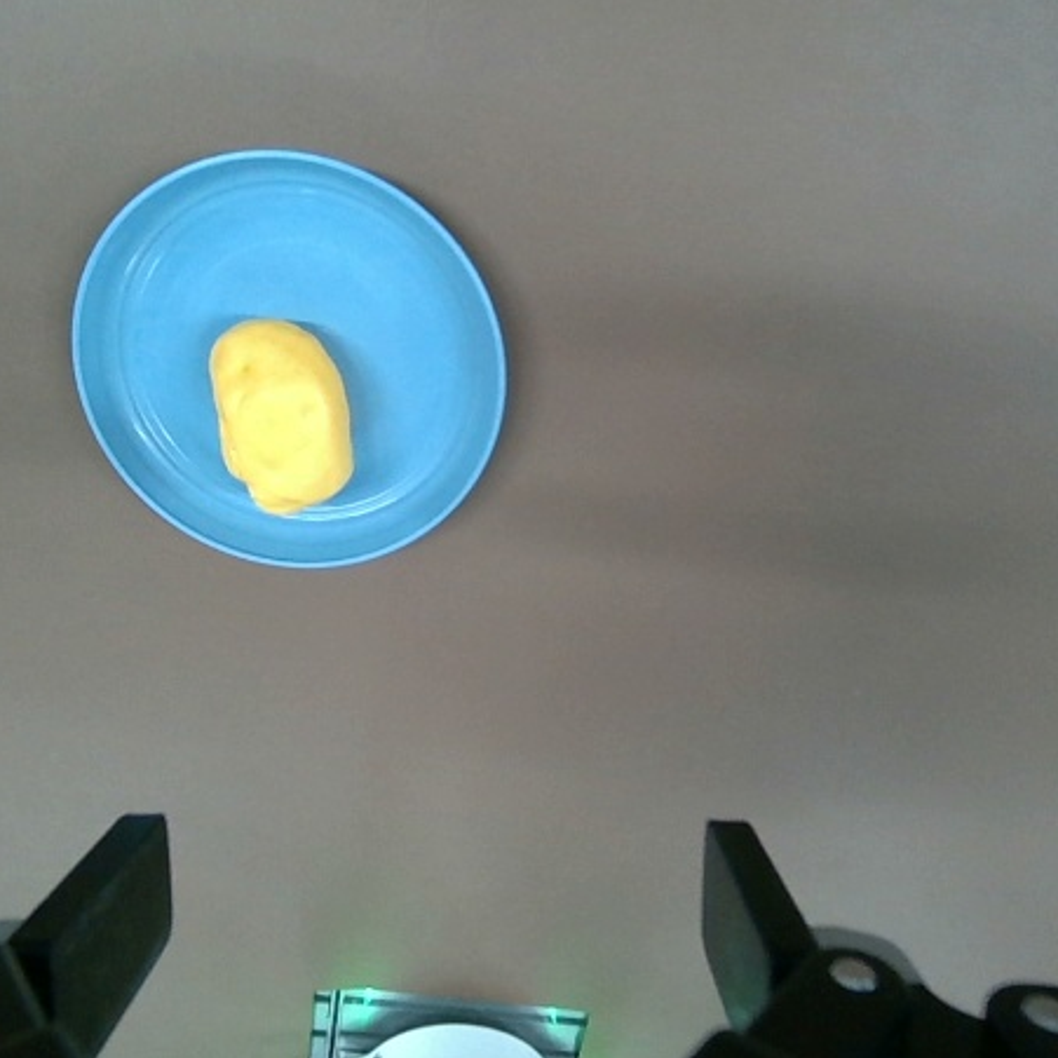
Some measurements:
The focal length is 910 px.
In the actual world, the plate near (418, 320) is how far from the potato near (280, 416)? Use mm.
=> They're about 79 mm apart.
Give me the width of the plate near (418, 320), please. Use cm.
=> Roughly 19.7 cm.
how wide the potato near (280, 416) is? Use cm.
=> Close to 5.7 cm.
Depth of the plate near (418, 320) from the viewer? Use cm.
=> Roughly 42.2 cm.
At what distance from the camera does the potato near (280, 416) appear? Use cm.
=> 39.5 cm or so.
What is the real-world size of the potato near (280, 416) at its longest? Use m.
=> About 0.086 m.
